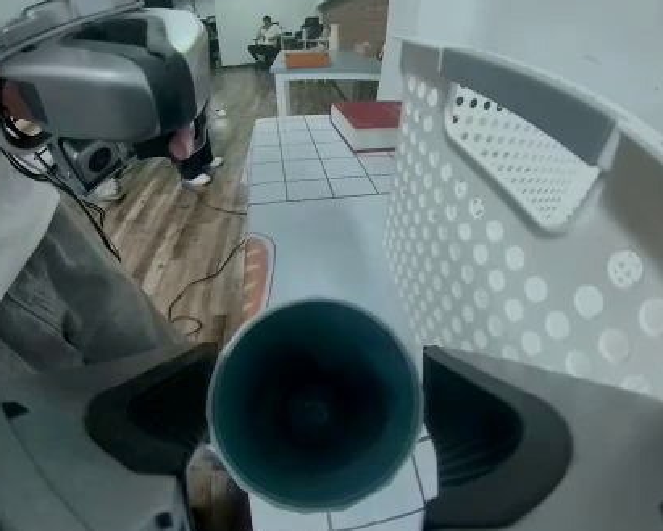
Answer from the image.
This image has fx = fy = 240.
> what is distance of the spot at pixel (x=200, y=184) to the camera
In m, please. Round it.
1.4
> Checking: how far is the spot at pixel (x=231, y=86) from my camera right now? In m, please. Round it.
3.0
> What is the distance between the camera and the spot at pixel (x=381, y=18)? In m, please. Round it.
1.2
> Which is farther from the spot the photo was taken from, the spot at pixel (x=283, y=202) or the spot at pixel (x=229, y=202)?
spot at pixel (x=229, y=202)
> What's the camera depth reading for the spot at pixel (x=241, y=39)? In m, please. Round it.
3.3
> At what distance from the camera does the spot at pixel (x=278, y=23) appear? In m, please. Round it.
3.2
